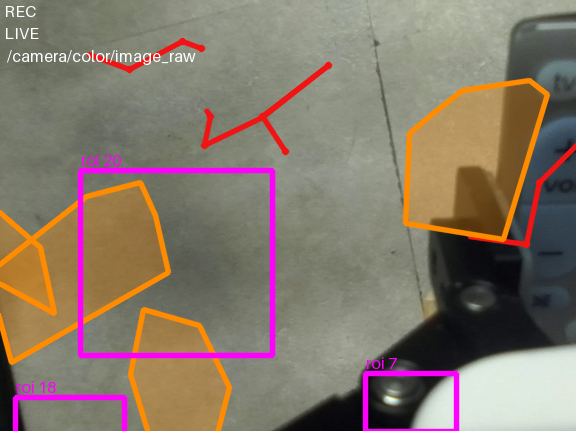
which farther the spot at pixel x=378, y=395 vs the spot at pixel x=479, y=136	the spot at pixel x=479, y=136
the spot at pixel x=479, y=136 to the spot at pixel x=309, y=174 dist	10 centimeters
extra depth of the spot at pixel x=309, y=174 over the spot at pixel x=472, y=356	30 centimeters
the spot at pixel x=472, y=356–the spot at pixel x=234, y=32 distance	34 centimeters
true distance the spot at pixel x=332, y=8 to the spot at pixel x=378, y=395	31 centimeters
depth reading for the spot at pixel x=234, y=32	40 centimeters
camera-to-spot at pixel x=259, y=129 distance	41 centimeters
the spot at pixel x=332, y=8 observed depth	38 centimeters
